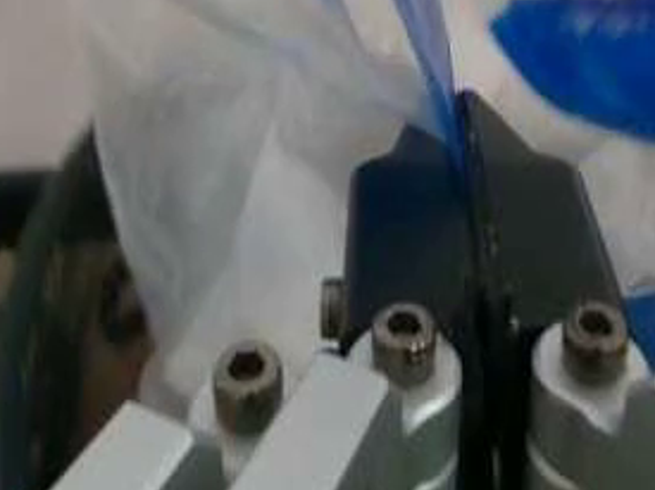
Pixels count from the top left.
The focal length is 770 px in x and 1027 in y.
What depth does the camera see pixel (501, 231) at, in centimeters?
11.0 centimeters.
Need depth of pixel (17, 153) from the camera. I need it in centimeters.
48.0 centimeters.
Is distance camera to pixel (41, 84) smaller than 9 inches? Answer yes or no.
No.
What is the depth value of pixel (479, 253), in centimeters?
10.8 centimeters.
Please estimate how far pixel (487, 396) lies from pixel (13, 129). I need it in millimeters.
424 millimeters.
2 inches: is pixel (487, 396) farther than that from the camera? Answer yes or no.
Yes.
